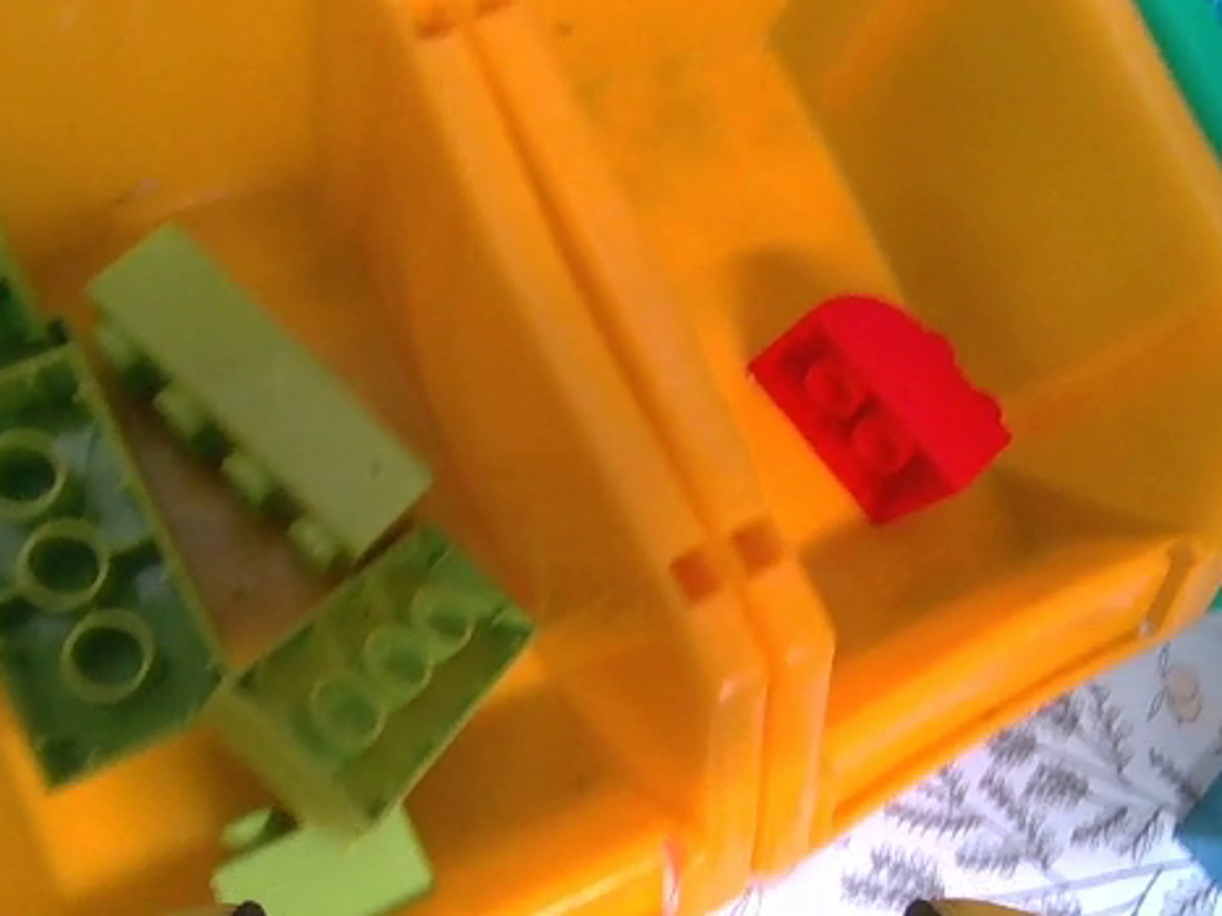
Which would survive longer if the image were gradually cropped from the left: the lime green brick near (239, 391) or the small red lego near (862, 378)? The small red lego
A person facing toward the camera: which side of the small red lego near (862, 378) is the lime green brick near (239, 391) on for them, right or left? Right
